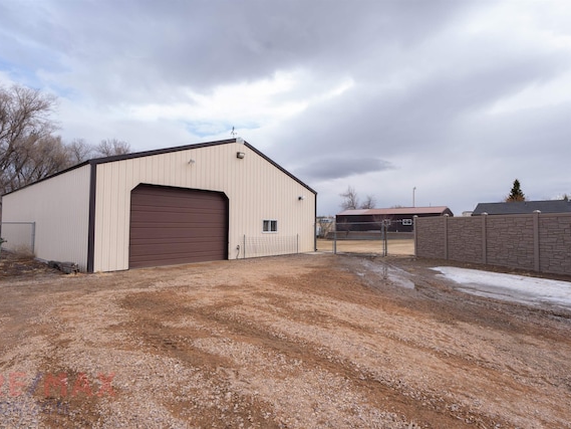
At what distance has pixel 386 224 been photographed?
54.5 ft

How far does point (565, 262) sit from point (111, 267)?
15.0 metres

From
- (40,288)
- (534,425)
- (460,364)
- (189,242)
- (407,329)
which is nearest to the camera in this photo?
(534,425)

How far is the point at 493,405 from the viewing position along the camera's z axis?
2.86m

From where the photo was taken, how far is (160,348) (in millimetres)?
4048

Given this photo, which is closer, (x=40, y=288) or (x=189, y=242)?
(x=40, y=288)

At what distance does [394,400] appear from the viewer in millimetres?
2894

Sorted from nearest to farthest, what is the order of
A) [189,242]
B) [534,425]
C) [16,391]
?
[534,425]
[16,391]
[189,242]

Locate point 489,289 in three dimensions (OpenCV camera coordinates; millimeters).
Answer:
(5446, 2014, 8460)

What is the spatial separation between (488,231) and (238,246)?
10860mm

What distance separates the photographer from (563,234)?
34.2 ft

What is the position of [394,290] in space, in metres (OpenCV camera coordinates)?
(2.82, 1.97, 8.20)

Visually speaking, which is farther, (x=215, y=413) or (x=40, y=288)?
(x=40, y=288)

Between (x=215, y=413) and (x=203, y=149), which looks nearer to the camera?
(x=215, y=413)

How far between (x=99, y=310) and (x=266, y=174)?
11988mm

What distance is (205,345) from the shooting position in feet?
13.7

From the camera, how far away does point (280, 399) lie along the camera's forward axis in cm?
288

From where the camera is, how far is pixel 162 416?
2624 millimetres

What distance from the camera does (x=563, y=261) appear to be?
1036cm

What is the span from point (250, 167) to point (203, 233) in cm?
415

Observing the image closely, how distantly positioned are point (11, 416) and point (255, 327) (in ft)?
9.52

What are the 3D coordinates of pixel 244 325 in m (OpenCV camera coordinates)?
(-0.65, 1.73, 5.05)

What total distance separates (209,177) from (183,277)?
557cm
